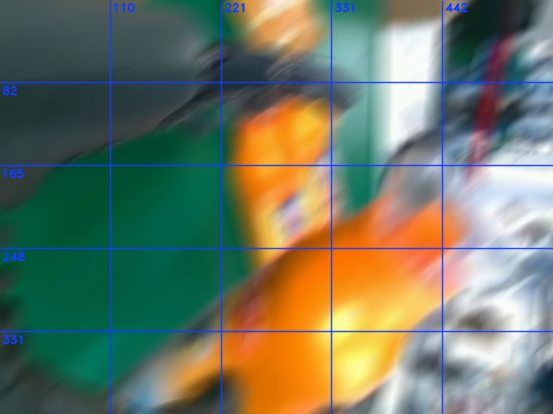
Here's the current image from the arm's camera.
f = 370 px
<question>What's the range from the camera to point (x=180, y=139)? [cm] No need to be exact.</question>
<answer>34</answer>
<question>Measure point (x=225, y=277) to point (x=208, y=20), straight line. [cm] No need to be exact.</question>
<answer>27</answer>
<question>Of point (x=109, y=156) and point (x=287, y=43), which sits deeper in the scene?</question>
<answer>point (x=287, y=43)</answer>
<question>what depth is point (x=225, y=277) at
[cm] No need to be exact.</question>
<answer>44</answer>
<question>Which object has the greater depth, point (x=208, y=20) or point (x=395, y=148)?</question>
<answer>point (x=395, y=148)</answer>
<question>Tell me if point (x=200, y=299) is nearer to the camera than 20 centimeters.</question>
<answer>no</answer>
